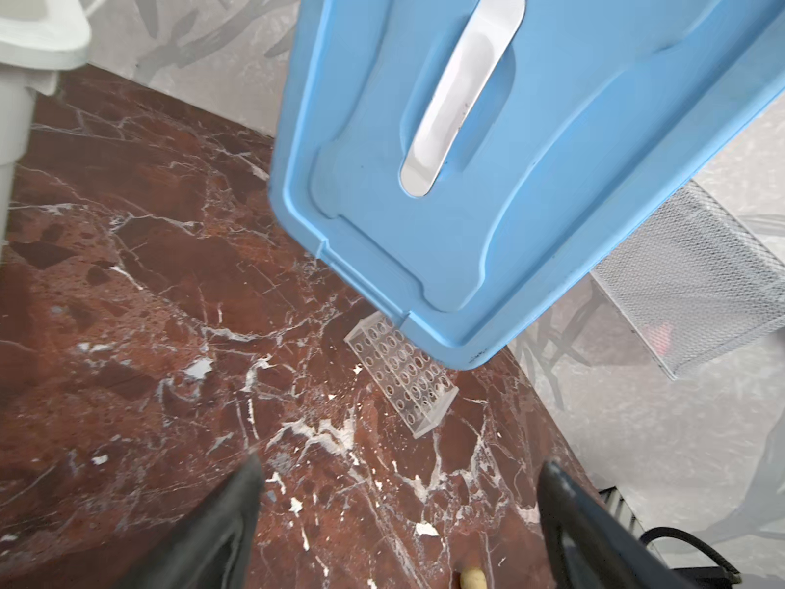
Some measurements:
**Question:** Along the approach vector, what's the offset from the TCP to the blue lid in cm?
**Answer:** Estimated 11.8 cm.

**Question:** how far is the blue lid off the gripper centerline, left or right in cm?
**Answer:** For the blue lid: 10.9 cm right.

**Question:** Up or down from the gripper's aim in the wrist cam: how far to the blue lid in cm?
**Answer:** Estimate: 9.9 cm up.

